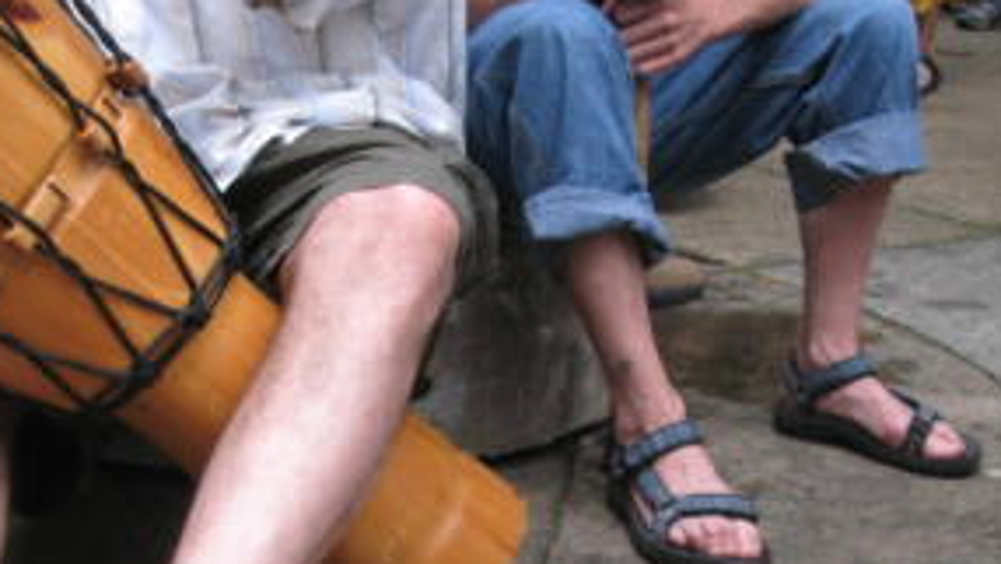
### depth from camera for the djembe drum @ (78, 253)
~5.6 feet

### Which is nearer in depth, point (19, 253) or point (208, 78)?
point (19, 253)

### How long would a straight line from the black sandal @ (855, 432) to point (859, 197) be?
~0.7 feet

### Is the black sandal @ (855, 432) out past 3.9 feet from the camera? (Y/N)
Y

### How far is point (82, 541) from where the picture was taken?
~7.1 feet

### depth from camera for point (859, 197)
~7.5 feet

